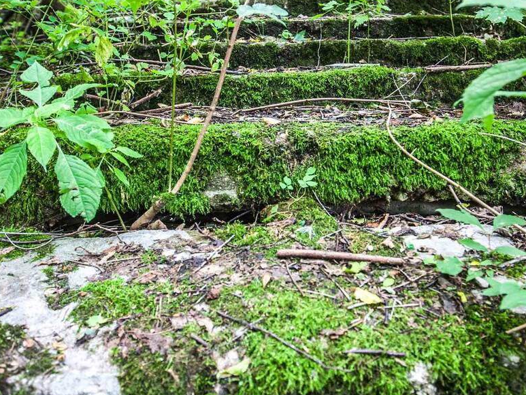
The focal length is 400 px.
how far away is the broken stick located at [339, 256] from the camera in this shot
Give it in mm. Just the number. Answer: 774
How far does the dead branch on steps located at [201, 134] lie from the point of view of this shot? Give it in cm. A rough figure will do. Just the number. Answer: 91
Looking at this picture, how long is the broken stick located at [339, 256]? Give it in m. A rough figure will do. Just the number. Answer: 0.25
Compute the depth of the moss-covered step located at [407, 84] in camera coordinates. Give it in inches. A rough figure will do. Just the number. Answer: 54
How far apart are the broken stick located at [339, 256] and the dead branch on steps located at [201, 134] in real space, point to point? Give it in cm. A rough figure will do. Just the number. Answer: 41
